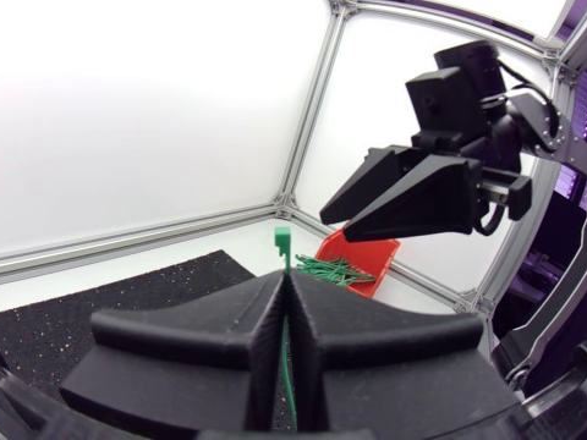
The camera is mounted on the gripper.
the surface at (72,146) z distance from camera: 35.2 cm
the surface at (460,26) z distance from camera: 52.8 cm
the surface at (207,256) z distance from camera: 57.9 cm
